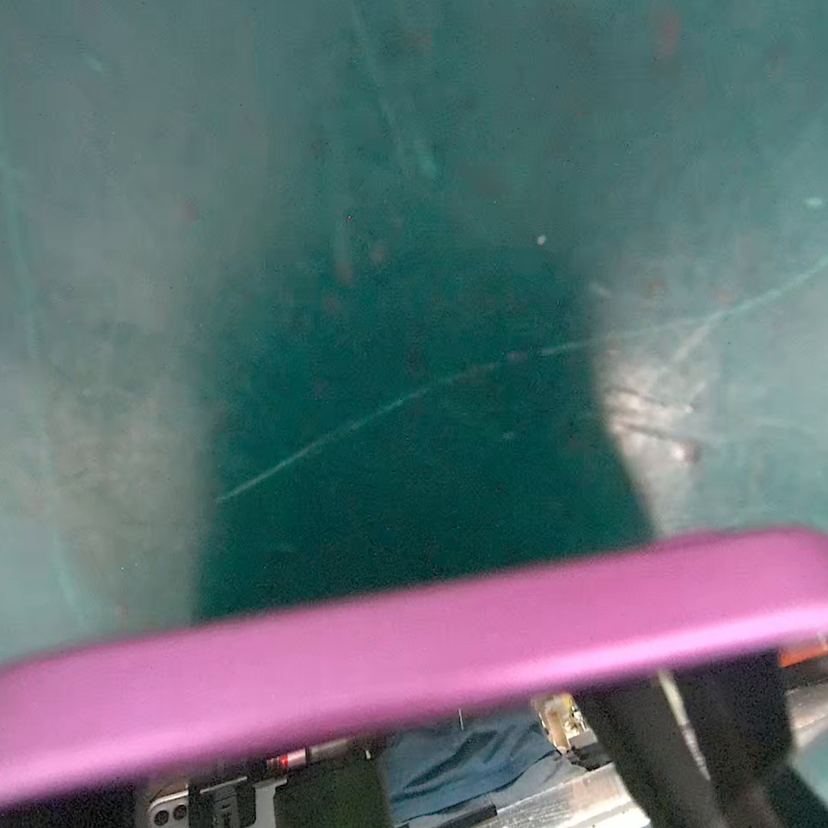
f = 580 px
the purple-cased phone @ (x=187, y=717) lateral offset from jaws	left by 1.3 cm
